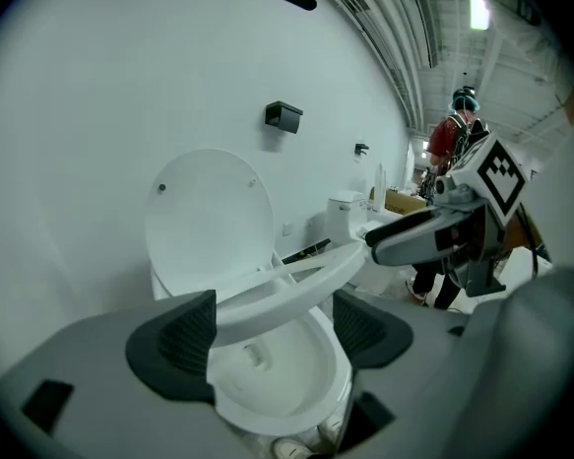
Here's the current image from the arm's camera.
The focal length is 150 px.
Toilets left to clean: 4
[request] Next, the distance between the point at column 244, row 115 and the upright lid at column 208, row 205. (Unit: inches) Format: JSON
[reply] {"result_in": 20.3}
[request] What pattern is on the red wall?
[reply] The wall is actually plain white, with no pattern on it.
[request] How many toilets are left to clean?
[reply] There are 4 toilets left to clean.
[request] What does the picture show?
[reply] A gripper holds a toilet seat over a white toilet by a wall, with another toilet and a person in the background.
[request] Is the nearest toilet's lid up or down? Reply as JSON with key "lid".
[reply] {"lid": "up"}
